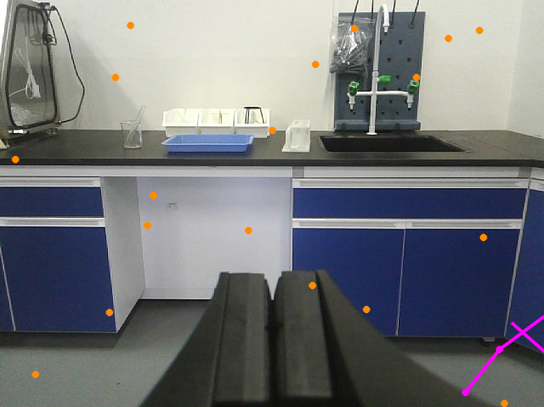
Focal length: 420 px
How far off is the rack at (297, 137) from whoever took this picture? 1.53m
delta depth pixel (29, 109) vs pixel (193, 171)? 0.37m
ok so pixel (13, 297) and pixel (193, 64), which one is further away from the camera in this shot pixel (193, 64)
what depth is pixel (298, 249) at 1.50m
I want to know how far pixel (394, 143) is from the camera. 1.89m
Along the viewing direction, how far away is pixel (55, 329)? 1.62m
